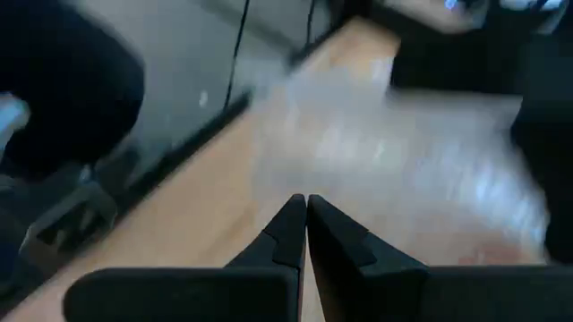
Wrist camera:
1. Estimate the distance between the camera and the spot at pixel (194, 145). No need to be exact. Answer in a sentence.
The distance from the camera to the spot at pixel (194, 145) is 0.23 metres.
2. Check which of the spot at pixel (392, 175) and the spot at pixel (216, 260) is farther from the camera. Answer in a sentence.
For the spot at pixel (392, 175) versus the spot at pixel (216, 260), the deeper object is the spot at pixel (392, 175).
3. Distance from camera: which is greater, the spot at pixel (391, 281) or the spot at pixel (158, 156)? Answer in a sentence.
Ranking the spot at pixel (391, 281) and the spot at pixel (158, 156) by depth, the farther comes out as the spot at pixel (158, 156).
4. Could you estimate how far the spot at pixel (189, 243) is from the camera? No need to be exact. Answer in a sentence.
The distance between the lens and the spot at pixel (189, 243) is 0.18 metres.
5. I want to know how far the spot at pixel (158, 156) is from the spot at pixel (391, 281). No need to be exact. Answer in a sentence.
The direct distance between the spot at pixel (158, 156) and the spot at pixel (391, 281) works out to 0.21 metres.
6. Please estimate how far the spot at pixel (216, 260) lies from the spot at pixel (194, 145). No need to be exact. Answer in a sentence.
The straight-line distance between the spot at pixel (216, 260) and the spot at pixel (194, 145) is 0.09 metres.
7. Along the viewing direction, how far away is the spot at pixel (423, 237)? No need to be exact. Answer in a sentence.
The spot at pixel (423, 237) is at a depth of 0.21 metres.
